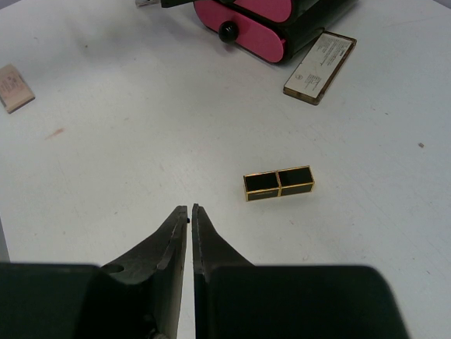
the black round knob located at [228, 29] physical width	2.8 centimeters
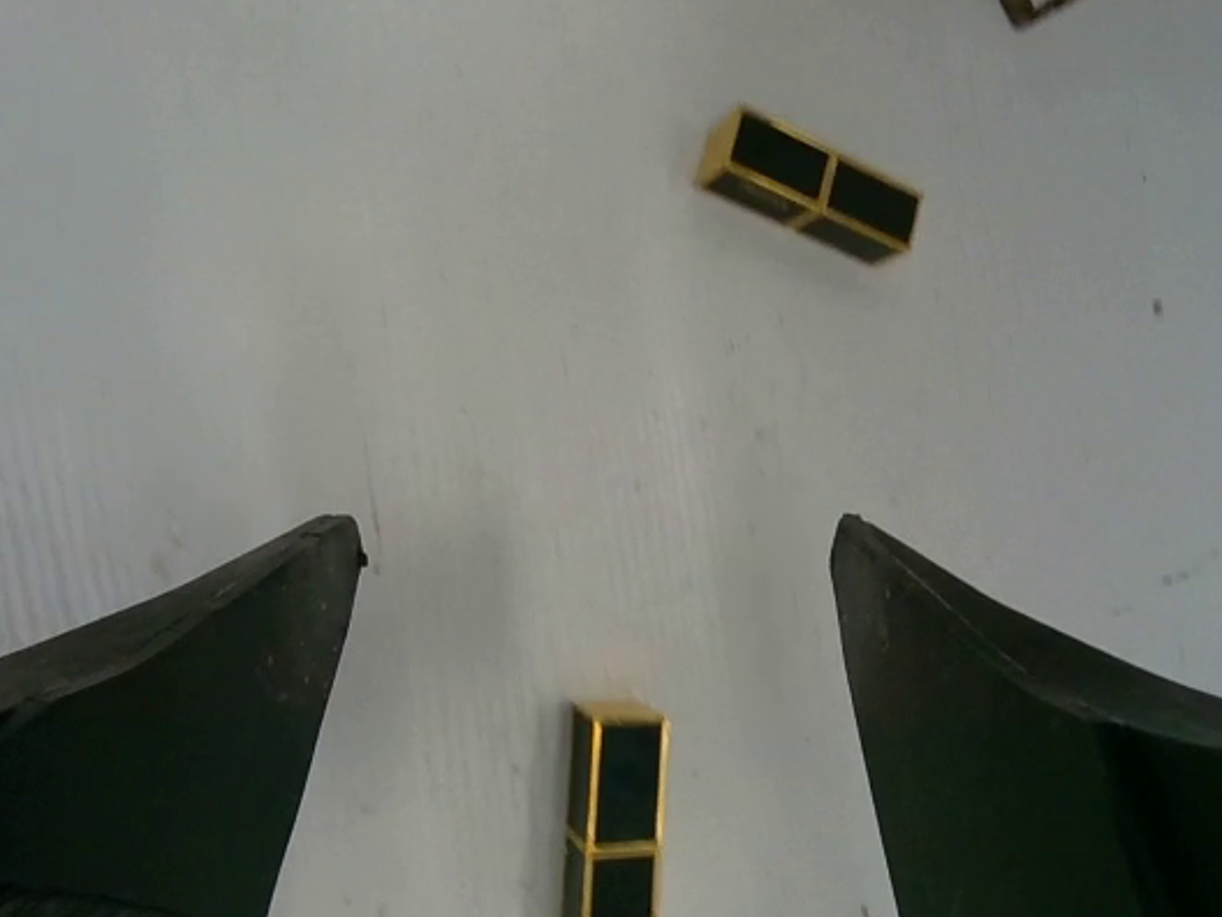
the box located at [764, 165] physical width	2.8 centimeters
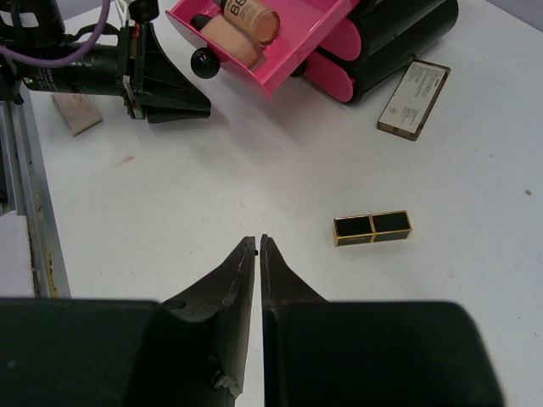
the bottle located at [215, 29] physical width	2.5 centimeters
